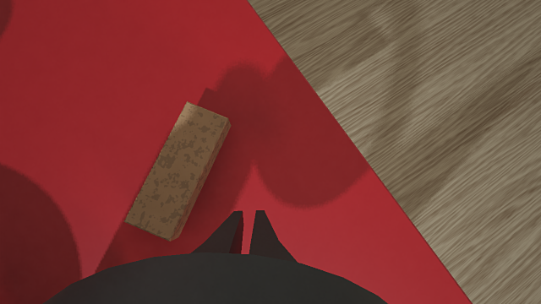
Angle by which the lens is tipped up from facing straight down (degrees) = 12
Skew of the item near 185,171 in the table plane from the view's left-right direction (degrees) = 68
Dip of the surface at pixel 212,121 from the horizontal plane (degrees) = 0
